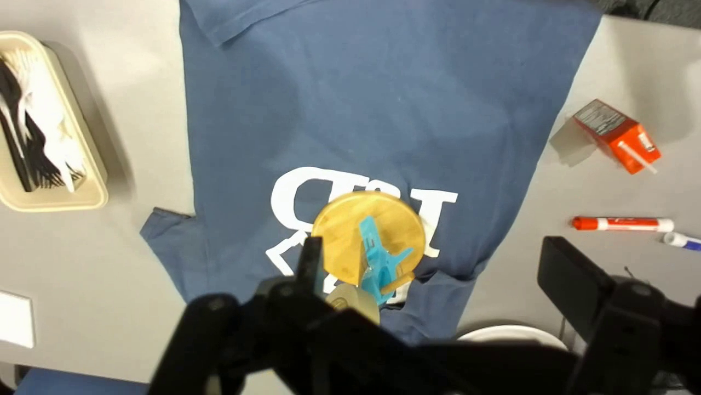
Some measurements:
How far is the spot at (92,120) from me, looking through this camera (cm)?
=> Roughly 52.8 cm
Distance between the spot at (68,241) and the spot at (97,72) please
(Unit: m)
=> Roughly 0.287 m
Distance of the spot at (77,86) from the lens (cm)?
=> Roughly 50.8 cm
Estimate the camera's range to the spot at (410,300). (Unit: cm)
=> Roughly 61.6 cm
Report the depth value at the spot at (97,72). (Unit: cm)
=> Roughly 49.8 cm
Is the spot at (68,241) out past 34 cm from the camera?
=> Yes
